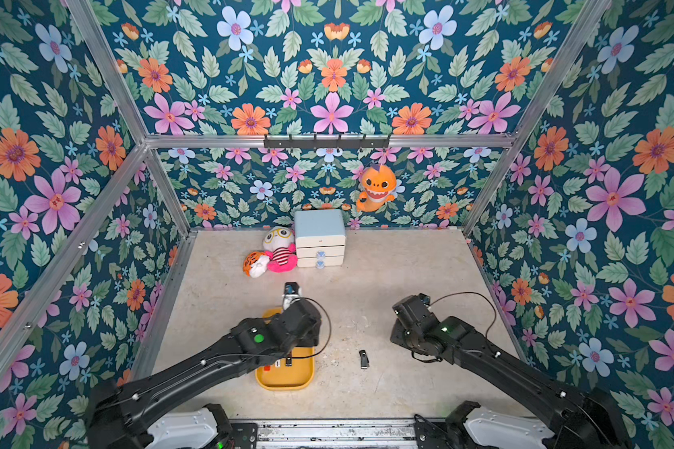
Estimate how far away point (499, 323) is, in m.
0.96
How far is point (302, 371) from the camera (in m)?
0.86
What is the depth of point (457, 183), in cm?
110.5
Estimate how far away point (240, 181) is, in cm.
109.4
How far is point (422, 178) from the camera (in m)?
1.09
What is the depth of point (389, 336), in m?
0.93
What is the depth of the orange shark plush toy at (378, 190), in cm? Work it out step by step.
Edge pixels: (363, 187), (394, 194)
Physical size ~ 10.9 cm
Size in pixels = sqrt((394 - 363)**2 + (194 - 187)**2) = 32 px
Focal length ~ 290 px
Distance = focal length * physical size / size in pixels = 290 * 10.9 / 32 = 98.8 cm
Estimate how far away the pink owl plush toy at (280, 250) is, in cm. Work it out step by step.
Edge pixels: (280, 226), (280, 274)
Physical size ~ 18.5 cm
Size in pixels = 274 - 226 = 48 px
Distance = focal length * physical size / size in pixels = 290 * 18.5 / 48 = 111.8 cm
